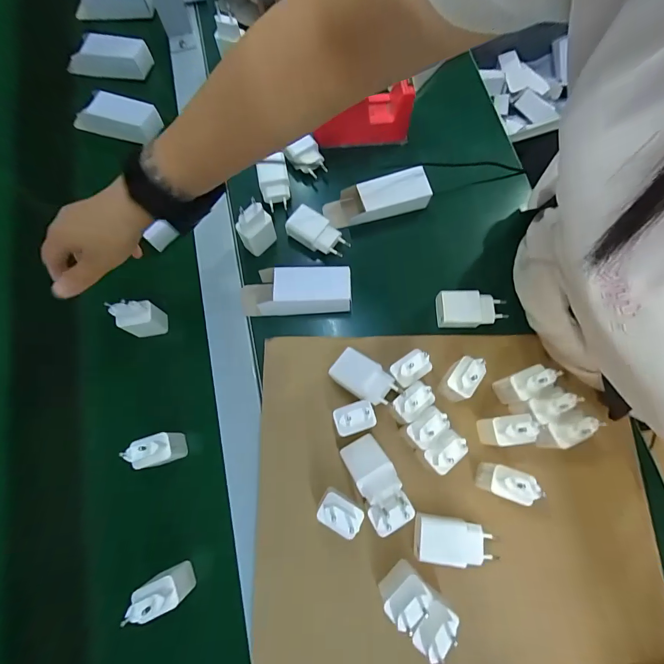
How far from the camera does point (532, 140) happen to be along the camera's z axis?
0.623 metres

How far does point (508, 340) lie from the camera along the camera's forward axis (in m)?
0.441

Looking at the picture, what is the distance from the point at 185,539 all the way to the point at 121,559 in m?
0.063

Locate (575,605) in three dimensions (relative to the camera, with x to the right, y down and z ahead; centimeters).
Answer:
(23.6, 26.4, 34.4)

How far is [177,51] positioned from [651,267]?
2.261 feet

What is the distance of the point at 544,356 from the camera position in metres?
0.421

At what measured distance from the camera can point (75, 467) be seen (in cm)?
53.1

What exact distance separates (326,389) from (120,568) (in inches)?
10.99

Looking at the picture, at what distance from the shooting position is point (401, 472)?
1.254ft

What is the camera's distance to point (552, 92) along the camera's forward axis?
0.868m

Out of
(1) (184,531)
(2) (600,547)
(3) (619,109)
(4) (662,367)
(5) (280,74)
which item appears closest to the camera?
(3) (619,109)

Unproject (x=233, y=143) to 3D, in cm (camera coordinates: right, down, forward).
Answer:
(-8.1, -15.4, 29.1)

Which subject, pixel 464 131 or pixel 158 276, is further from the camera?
pixel 464 131

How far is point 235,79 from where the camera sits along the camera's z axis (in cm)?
25.6

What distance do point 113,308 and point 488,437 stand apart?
0.422 metres

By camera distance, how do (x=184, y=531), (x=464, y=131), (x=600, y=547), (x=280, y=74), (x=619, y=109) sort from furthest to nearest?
(x=464, y=131) > (x=184, y=531) > (x=600, y=547) > (x=280, y=74) > (x=619, y=109)

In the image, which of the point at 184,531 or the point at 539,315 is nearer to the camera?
the point at 539,315

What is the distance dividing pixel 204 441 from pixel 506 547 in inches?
14.29

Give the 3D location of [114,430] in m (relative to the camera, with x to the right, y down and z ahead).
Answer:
(-0.268, 0.121, 0.438)

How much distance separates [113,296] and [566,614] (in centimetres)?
60.6

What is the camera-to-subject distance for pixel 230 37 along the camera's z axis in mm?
499

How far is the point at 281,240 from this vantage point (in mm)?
465
